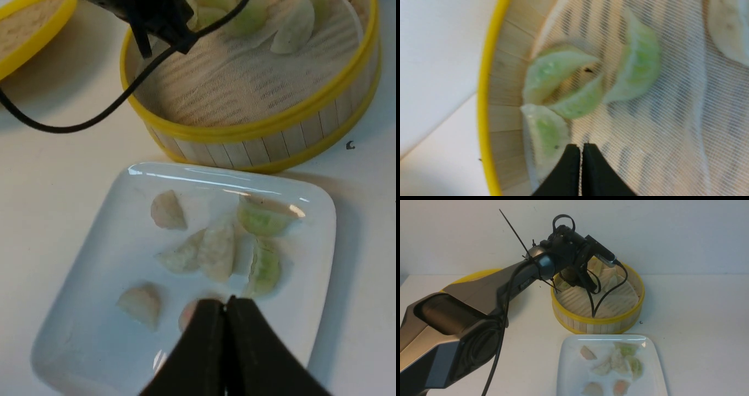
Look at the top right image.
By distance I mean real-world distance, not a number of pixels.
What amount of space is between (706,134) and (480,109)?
131mm

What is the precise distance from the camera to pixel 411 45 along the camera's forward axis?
17.1cm

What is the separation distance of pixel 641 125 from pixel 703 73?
4.5 cm

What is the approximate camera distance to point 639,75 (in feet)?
0.480

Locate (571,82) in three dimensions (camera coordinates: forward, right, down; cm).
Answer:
(16.5, -0.3, -1.2)

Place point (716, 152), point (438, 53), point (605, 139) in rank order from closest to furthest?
point (716, 152) → point (605, 139) → point (438, 53)

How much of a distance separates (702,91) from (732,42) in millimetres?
31

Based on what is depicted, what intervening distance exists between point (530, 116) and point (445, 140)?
5.13 inches

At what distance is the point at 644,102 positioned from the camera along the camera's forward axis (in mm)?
151

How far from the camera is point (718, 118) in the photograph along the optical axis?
0.137 metres

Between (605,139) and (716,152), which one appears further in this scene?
(605,139)

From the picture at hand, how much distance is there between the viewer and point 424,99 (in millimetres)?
225

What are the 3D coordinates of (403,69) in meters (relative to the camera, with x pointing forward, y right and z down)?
(0.183, -0.127, -0.023)

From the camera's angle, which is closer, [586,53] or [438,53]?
[586,53]

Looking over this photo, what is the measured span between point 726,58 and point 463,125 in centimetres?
22.2

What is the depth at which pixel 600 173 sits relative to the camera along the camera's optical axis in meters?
0.086

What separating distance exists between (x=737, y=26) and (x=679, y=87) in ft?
0.144

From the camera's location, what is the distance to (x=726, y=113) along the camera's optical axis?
5.34 inches

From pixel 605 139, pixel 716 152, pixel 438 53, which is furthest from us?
pixel 438 53

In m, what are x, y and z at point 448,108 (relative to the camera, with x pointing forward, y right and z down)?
(0.247, -0.127, 0.008)

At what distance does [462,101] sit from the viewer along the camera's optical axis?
0.241 m

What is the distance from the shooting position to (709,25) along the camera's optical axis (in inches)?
5.53

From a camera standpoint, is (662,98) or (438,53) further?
(438,53)
